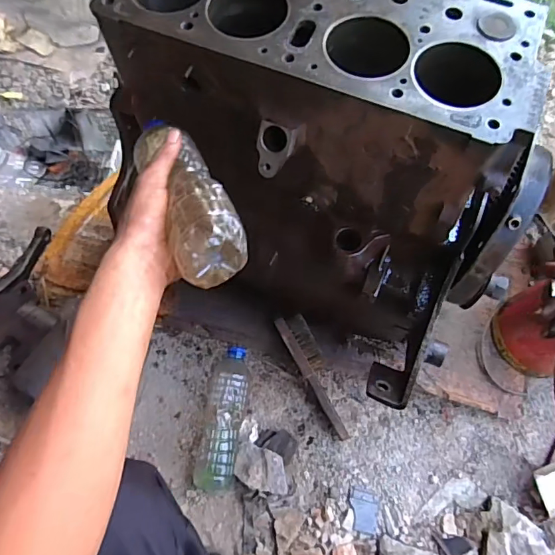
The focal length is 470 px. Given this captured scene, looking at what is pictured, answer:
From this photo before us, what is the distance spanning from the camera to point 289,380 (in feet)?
2.681

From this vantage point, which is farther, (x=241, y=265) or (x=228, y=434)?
(x=228, y=434)

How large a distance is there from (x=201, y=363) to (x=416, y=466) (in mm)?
399

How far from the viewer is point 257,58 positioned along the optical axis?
0.437 metres

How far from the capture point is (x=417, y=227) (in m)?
0.553

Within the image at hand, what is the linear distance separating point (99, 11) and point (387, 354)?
63.3 cm

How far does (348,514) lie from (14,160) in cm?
133.1

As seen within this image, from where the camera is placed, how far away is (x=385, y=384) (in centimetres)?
58.6

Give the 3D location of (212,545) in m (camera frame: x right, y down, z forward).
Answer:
(-0.100, 0.413, 0.731)

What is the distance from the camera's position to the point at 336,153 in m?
0.501

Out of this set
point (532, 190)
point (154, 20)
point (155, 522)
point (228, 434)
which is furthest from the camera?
point (228, 434)

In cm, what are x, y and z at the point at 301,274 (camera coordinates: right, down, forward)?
(3.6, -0.4, 70.2)

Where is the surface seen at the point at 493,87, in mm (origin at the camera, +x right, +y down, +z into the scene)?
(194, -170, 425)

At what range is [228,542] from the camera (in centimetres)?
73.4

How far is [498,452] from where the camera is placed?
0.779 m

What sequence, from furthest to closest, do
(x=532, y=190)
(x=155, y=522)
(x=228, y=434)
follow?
1. (x=228, y=434)
2. (x=532, y=190)
3. (x=155, y=522)

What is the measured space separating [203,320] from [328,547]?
1.344 feet

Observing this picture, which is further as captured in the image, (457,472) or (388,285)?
(457,472)

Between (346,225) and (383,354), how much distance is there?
30.1cm

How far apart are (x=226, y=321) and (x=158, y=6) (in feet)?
1.603

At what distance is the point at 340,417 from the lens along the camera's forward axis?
2.619 ft

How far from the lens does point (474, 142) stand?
411mm

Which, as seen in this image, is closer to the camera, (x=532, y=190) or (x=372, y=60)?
(x=372, y=60)
